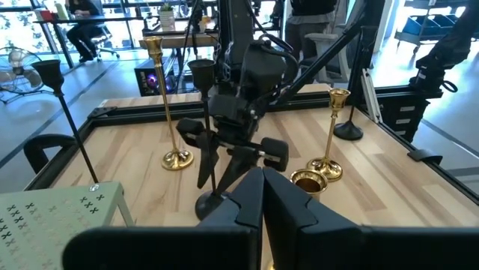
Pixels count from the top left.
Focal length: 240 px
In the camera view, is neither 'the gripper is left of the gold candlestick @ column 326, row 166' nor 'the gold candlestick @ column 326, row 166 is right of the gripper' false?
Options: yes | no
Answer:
yes
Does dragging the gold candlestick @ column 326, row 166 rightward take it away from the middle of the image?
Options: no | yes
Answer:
yes
